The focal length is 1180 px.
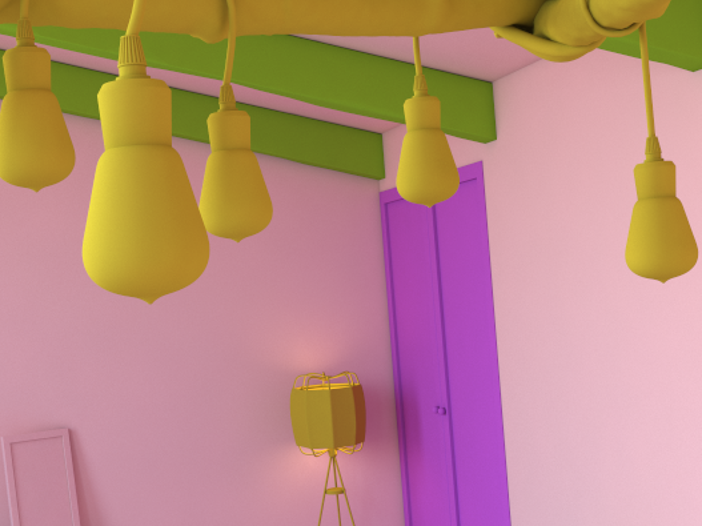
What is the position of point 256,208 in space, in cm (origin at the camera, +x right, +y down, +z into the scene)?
(-13, -7, 157)

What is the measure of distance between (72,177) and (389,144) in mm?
1951

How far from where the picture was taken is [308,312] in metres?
7.43

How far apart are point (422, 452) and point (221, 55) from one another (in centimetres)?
293

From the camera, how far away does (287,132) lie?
729cm

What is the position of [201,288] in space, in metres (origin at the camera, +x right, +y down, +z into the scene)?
(-0.92, 0.16, 7.24)

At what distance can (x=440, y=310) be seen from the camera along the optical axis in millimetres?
6691

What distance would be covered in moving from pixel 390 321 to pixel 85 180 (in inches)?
82.9

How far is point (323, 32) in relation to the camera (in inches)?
68.7

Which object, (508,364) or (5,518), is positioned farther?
(5,518)

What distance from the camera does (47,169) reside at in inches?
55.5

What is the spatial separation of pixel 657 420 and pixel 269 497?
3.33m

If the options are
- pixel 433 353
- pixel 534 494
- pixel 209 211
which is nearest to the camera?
pixel 209 211

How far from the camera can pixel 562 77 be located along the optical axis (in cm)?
511

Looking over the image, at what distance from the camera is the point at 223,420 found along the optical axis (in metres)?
7.25

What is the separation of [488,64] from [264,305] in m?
2.48

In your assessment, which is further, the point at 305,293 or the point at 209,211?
the point at 305,293

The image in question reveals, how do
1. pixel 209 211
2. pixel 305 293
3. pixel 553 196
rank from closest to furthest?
pixel 209 211 < pixel 553 196 < pixel 305 293

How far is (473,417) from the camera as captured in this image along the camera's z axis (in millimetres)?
6375

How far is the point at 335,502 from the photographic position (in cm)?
743

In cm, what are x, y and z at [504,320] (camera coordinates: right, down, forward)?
(75, 28, 586)

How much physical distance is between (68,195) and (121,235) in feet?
20.8

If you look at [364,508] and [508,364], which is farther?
[364,508]
